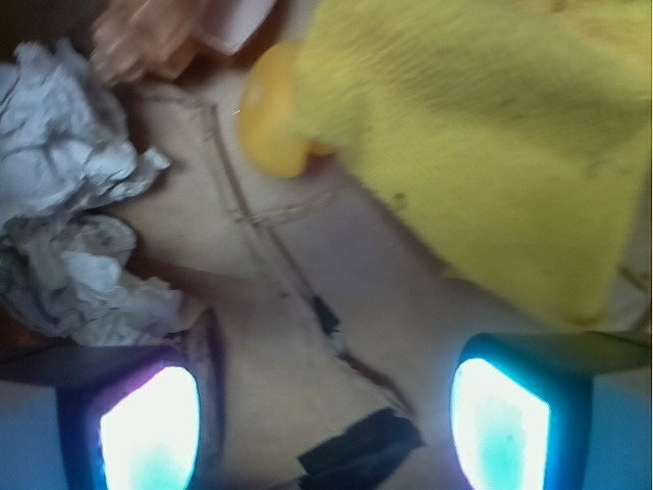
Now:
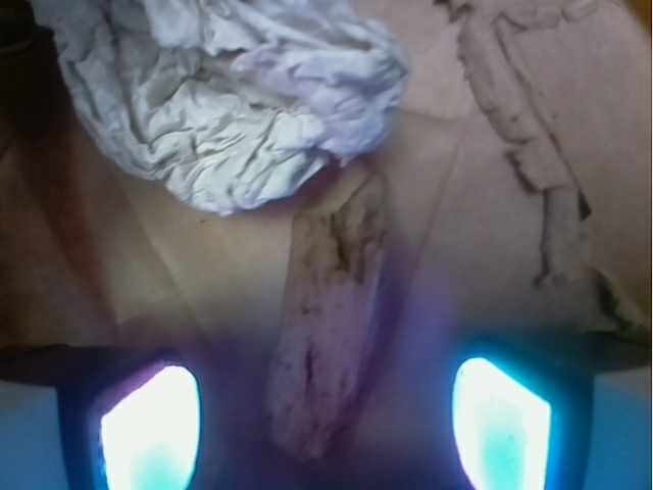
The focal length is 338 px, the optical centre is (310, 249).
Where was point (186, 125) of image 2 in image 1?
[75, 312]
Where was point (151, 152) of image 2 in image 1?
[56, 327]
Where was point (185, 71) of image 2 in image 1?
[68, 288]
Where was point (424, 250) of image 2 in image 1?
[243, 351]
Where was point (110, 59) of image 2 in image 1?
[23, 285]
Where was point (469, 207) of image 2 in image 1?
[265, 326]
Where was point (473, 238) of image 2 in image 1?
[271, 343]
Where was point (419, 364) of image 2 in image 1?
[254, 416]
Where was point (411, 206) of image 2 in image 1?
[231, 327]
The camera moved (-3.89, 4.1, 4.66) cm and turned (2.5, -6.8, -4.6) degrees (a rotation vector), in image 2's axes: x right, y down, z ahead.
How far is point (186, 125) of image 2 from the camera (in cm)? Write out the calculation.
In image 1: (75, 312)
Lens distortion: too large to triangulate
Estimated depth: about 6.0 cm
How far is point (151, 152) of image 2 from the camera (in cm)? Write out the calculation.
In image 1: (56, 327)
Lens distortion: too large to triangulate
Estimated depth: about 6.1 cm
